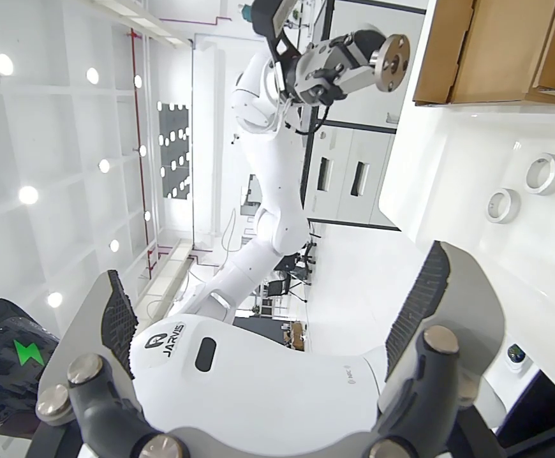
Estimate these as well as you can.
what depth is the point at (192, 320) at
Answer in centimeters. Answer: ~49.6 cm.
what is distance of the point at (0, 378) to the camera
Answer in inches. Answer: ~16.0 in.
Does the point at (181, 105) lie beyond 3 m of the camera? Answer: Yes.
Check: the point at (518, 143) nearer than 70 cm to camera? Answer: Yes.
